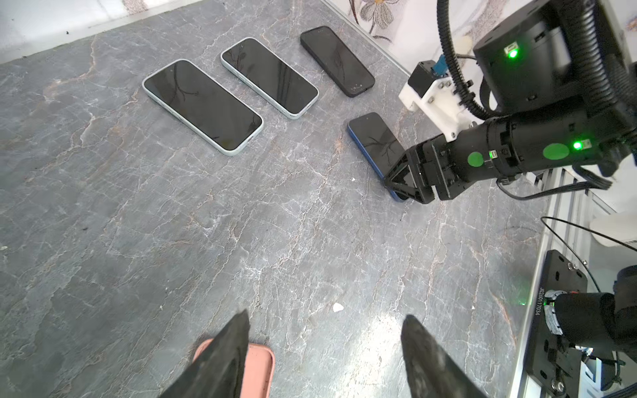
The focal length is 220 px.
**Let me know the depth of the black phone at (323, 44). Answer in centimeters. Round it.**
41 cm

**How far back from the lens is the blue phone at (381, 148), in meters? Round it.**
0.36 m

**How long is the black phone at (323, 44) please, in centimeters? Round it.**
15 cm

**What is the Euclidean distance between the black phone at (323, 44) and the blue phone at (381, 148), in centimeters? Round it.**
22 cm

